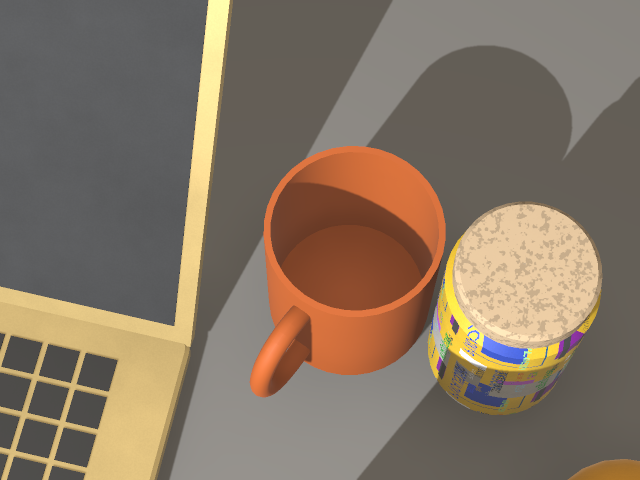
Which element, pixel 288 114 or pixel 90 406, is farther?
pixel 288 114

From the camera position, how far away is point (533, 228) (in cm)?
65.9

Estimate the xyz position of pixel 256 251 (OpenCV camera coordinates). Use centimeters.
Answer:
(-3.2, 0.6, 79.1)

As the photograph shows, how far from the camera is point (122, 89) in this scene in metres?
0.681

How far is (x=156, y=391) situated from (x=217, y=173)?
123 mm

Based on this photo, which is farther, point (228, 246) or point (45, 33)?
point (228, 246)

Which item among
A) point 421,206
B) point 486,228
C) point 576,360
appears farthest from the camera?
point 576,360

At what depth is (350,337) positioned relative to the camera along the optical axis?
70.6 centimetres

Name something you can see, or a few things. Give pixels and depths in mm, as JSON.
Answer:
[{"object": "mug", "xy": [347, 260], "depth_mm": 785}]

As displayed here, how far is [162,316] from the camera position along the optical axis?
75.1cm

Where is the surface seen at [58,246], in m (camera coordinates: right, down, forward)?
(-0.124, 0.003, 0.738)

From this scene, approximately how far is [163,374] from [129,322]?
0.100ft

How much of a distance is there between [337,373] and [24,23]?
0.231m

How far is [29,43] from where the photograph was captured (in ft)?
2.220

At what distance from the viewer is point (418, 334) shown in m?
0.767

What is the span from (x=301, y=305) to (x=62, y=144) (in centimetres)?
13.2

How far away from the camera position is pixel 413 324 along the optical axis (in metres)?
0.729

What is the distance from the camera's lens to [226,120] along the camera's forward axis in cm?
81.5
